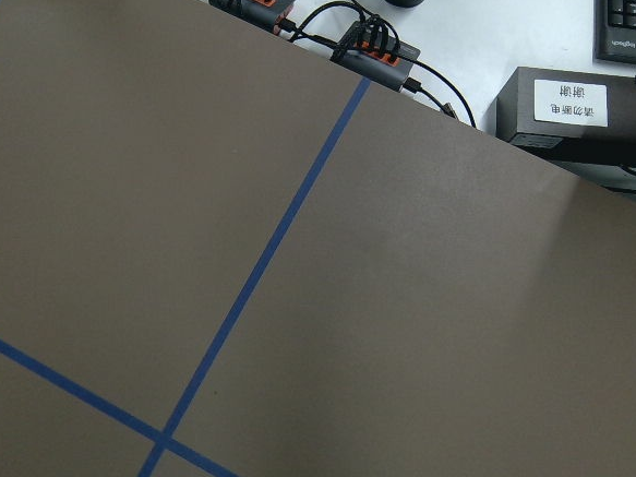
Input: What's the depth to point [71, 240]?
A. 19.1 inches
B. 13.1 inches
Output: A
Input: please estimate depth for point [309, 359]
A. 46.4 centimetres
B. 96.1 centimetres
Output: A
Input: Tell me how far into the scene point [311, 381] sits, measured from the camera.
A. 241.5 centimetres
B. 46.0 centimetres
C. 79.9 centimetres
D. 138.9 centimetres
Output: B
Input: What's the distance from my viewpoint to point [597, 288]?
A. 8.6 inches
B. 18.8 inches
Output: B
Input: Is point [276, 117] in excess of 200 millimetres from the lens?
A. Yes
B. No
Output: A
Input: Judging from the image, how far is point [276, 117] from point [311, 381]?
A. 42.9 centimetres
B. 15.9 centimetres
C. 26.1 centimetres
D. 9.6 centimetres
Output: C
